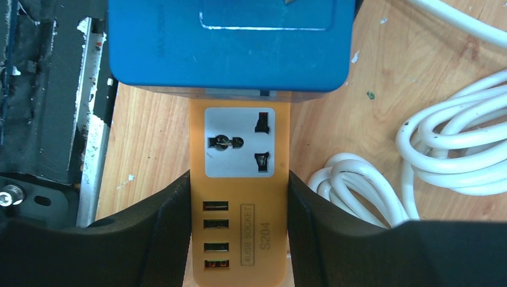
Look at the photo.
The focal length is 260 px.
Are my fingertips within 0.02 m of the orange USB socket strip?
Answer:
no
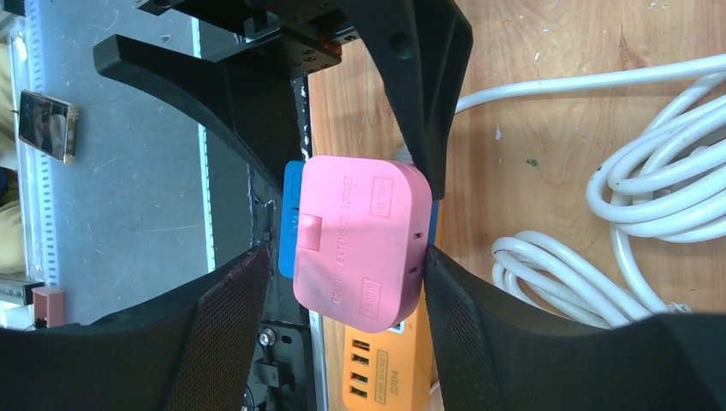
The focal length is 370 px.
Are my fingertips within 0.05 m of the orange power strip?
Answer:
no
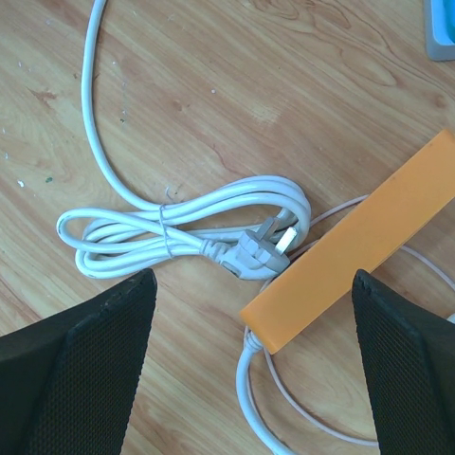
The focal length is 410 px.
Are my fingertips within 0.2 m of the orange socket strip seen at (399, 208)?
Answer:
yes
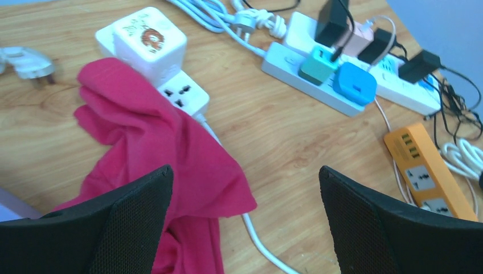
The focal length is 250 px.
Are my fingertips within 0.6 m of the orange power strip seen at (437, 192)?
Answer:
yes
